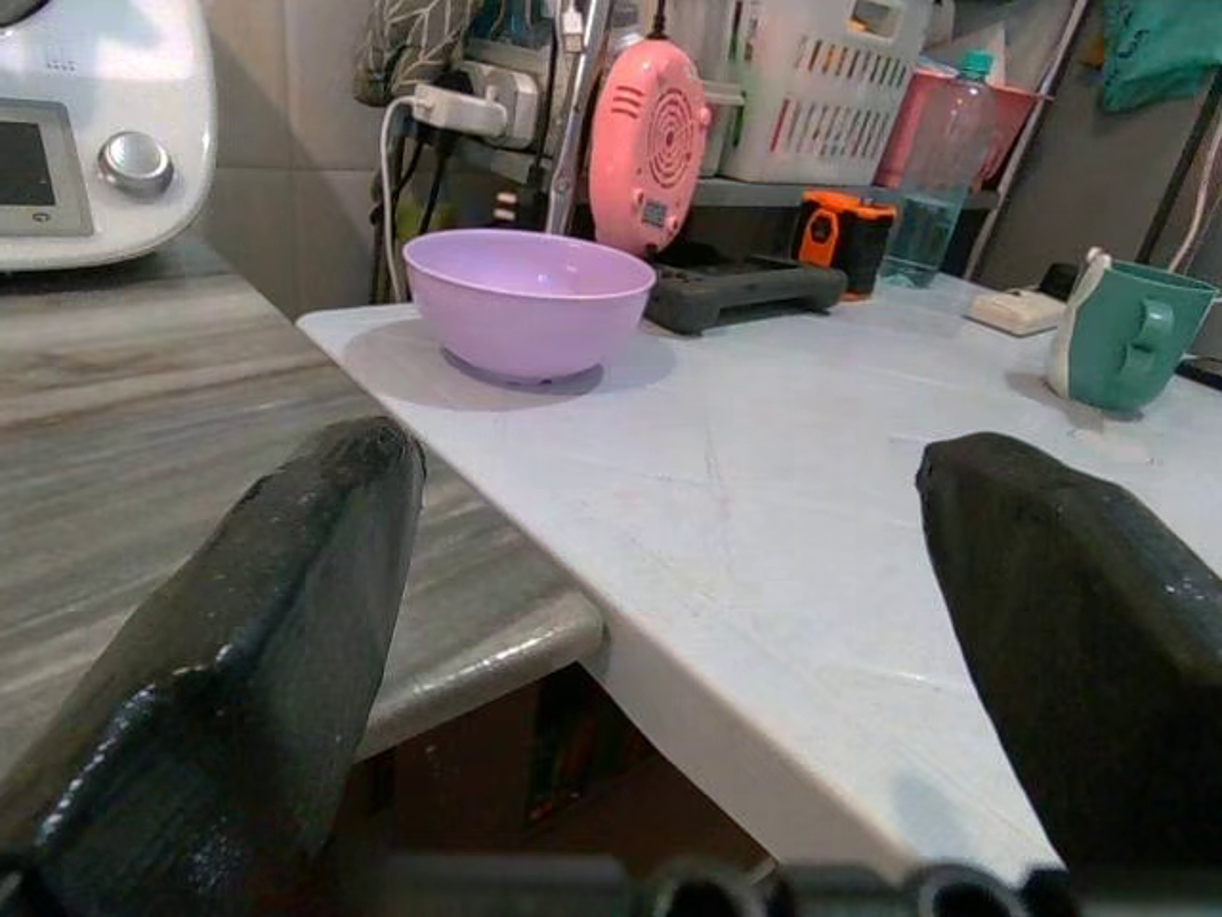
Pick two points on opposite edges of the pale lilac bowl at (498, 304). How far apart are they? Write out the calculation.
Real size ≈ 12.6 cm
Endpoints: (417, 304), (644, 304)
Apparent size = 644 − 417 = 227 px
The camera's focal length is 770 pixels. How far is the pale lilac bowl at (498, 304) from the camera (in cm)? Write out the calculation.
Distance from the camera = focal length × real size / apparent size = 770 × 12.6 / 227 = 42.7 cm
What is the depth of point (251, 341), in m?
0.442
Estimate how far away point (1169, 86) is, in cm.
91.0
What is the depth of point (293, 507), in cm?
6.9
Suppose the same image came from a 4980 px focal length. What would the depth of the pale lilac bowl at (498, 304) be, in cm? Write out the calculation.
Distance from the camera = focal length × real size / apparent size = 4980 × 12.6 / 227 = 276.4 cm
